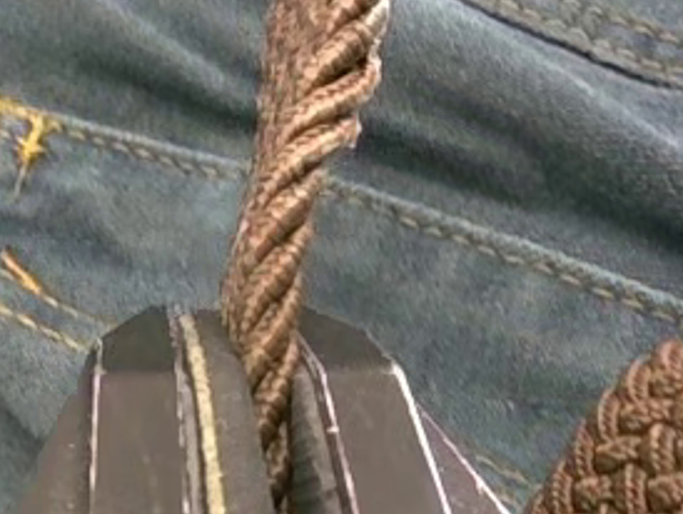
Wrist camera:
Pixel [559, 18] is at a depth of 17.2cm.
The camera is separated from the braided belt located at [317, 76] by 8.3cm.
Depth-wise, pixel [8, 348] exceeds pixel [307, 407] by 6.7cm.
Checking pixel [577, 260] against pixel [310, 328], the one with less depth is pixel [310, 328].
Relative to the camera, pixel [128, 43] sits at a depth of 17.0cm.
